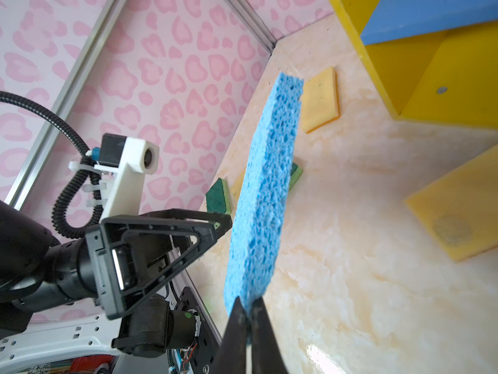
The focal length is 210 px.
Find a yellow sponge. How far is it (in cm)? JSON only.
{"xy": [484, 204], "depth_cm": 18.9}
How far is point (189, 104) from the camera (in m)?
0.653
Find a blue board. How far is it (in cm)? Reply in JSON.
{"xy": [401, 18], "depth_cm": 17.9}
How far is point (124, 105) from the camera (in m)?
0.567
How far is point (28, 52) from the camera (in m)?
0.454
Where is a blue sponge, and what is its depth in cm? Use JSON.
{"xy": [264, 191], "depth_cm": 9.1}
